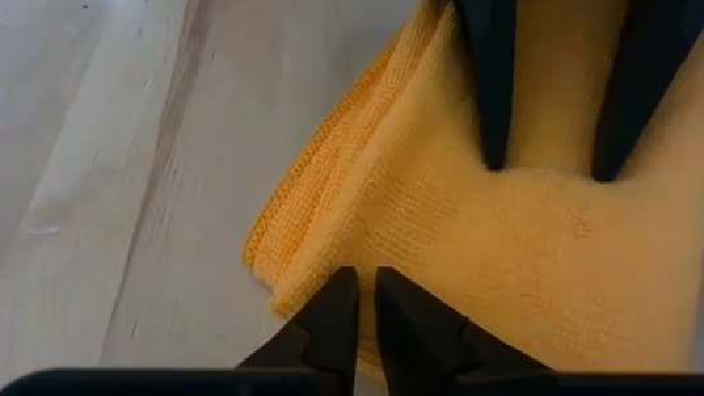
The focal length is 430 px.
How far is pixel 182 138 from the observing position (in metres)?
0.16

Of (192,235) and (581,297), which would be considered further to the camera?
(192,235)

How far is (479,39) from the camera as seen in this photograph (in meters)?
0.12

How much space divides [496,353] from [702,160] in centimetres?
10.5

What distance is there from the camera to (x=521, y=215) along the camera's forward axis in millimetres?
122

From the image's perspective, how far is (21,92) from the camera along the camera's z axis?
18.4 centimetres

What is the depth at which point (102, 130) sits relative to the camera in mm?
166

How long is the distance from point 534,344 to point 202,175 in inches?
4.61

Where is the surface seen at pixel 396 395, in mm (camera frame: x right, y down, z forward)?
(9, 41, 86)

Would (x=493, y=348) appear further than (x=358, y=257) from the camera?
No

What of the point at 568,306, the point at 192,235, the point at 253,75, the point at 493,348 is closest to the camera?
the point at 493,348

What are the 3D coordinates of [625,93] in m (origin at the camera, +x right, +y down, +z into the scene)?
(0.073, -0.028, 0.116)

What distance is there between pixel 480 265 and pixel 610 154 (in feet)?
0.16

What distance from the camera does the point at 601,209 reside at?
0.12 m

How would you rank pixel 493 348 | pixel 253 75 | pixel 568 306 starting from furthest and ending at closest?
pixel 253 75, pixel 568 306, pixel 493 348

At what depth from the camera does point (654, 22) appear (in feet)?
0.37

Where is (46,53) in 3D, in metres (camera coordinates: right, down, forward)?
(-0.145, -0.069, 0.197)

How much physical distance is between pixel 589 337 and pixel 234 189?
0.11 m

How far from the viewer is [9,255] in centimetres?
14.0

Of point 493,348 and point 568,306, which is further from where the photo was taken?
point 568,306

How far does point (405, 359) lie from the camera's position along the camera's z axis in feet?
0.26

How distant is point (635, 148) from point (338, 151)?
88 millimetres

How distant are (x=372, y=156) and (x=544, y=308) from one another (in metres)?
0.06
